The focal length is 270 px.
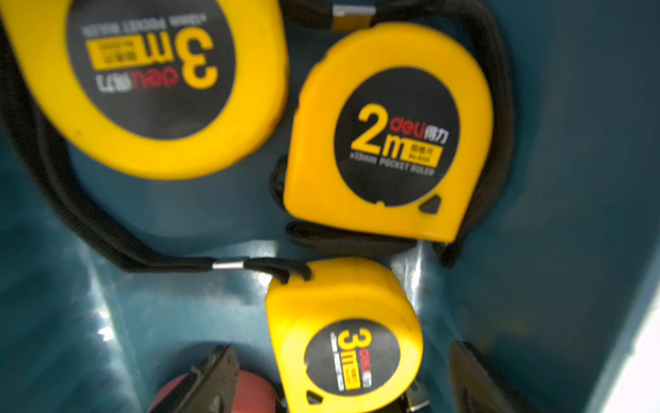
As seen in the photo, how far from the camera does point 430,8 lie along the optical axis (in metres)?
0.074

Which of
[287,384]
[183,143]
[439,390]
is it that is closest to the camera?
[183,143]

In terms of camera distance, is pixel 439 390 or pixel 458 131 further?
pixel 439 390

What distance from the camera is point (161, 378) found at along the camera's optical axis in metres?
0.119

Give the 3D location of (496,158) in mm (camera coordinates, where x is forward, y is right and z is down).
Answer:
(80, 50, -13)

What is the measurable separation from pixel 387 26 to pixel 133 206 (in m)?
0.095

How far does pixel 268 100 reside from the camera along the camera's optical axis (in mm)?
60

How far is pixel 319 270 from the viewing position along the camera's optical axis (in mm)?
95

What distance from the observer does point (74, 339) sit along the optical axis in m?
0.101

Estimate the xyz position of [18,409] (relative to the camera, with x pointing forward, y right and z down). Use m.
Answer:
(0.085, -0.097, 0.059)

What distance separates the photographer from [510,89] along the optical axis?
7.5 centimetres

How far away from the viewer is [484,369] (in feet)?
0.261

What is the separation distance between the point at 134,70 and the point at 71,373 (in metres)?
0.111

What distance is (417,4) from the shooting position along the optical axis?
7.3 centimetres

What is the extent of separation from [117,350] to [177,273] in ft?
0.141

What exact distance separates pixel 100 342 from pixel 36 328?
22 mm

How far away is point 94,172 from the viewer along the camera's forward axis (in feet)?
0.285

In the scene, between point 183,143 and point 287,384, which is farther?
point 287,384

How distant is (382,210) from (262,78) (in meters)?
0.045

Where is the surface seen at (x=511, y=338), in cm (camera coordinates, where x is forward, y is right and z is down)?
(8.3, 5.6, 3.8)

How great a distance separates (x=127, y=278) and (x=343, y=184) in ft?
0.292

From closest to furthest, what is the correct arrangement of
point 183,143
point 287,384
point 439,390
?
point 183,143 < point 287,384 < point 439,390

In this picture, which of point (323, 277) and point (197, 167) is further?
point (323, 277)
